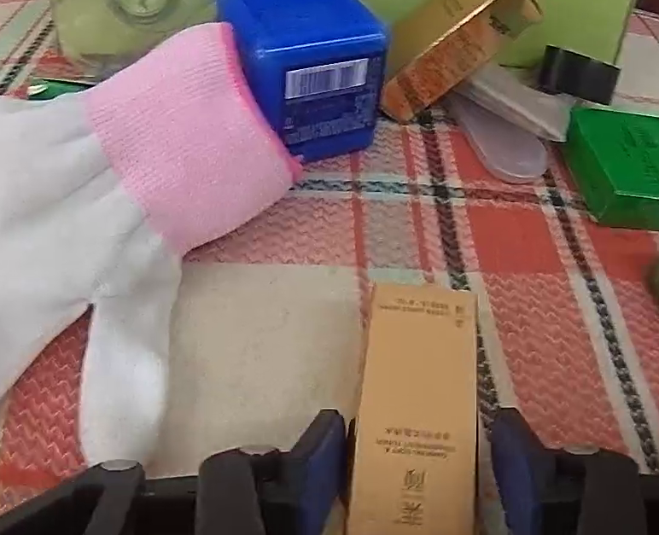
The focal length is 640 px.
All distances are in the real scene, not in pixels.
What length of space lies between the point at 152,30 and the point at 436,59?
13.1cm

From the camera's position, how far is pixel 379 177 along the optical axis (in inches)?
9.76

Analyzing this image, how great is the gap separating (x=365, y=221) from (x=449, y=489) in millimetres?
122

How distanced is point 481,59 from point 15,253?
0.197 meters

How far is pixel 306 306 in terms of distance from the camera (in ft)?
0.671

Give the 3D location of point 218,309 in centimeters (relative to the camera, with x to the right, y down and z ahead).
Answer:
(-3.6, 1.3, 20.2)

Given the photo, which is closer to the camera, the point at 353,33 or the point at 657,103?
the point at 353,33

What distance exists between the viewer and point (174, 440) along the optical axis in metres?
0.170

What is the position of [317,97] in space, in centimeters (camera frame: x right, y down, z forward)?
(-0.5, -6.2, 22.6)

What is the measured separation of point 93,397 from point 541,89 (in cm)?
21.9

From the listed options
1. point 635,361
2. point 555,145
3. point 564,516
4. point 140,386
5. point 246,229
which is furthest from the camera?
point 555,145

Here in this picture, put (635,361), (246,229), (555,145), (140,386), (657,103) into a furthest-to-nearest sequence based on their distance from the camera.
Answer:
(657,103)
(555,145)
(246,229)
(635,361)
(140,386)

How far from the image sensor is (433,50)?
9.87 inches

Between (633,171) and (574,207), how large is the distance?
0.098 feet

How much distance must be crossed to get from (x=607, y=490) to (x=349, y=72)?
0.177 metres

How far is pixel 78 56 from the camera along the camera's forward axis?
28.0 cm

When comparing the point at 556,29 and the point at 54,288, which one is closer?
the point at 54,288

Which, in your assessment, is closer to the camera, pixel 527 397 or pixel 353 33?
pixel 527 397

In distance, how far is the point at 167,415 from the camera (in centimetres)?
17.6

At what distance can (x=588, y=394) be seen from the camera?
18.7 cm

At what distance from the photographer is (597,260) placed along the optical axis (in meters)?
0.227

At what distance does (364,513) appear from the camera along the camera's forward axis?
12.6cm

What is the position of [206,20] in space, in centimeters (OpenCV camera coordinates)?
(-5.8, -11.1, 27.0)
